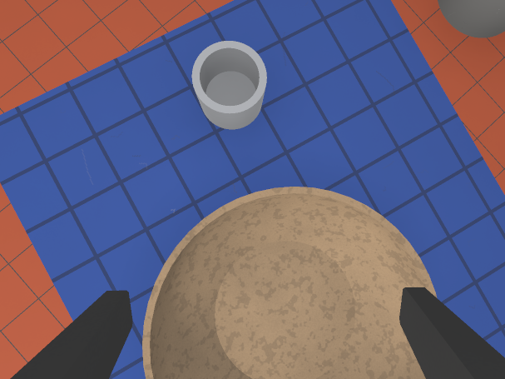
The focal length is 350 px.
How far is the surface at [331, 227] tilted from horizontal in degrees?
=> 47°
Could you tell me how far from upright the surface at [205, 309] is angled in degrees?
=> 53°
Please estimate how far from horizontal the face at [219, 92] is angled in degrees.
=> 0°
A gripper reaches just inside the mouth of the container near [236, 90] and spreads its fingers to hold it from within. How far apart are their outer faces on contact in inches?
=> 1 inch
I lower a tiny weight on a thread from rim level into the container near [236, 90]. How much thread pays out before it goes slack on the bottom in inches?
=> 1 inch
